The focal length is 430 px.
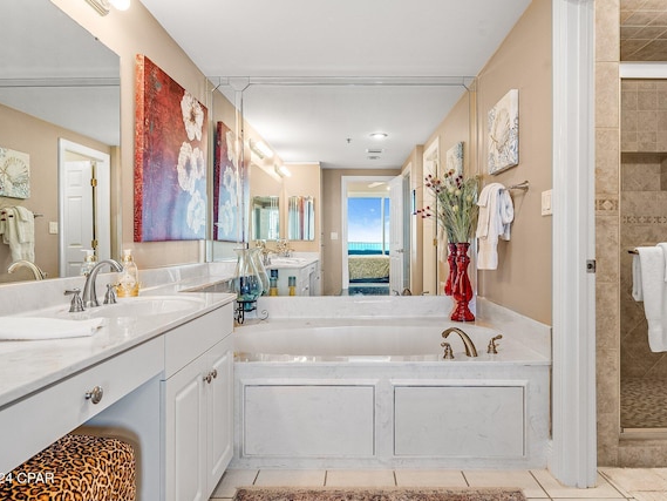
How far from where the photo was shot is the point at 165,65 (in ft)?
8.11

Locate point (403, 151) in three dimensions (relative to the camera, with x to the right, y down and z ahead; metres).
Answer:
(0.52, -0.73, 3.16)

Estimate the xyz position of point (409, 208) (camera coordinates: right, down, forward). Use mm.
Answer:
(551, -305, 3090)

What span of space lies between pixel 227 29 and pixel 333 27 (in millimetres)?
589

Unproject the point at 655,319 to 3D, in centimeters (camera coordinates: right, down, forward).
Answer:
(185, 40, 242)

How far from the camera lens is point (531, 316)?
2.19 m

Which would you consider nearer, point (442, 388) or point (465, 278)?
point (442, 388)

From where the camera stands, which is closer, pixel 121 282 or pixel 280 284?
pixel 121 282

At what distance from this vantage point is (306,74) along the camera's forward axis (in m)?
2.98

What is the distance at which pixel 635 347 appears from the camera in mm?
3155

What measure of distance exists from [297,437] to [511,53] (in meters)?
2.33

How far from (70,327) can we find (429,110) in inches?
105

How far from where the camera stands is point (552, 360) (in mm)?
1978

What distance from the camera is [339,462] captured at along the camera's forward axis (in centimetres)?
202

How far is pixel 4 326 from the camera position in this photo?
1.09m

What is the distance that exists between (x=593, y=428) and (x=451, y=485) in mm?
674

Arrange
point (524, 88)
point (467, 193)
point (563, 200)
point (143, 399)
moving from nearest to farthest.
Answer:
1. point (143, 399)
2. point (563, 200)
3. point (524, 88)
4. point (467, 193)

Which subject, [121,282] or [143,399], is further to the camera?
[121,282]

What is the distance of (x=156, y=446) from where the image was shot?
1.26 m

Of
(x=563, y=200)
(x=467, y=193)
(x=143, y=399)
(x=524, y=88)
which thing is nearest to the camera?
(x=143, y=399)

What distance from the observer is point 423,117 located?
3099 millimetres

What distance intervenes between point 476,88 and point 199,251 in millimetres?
2210

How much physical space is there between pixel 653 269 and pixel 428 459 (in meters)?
1.73
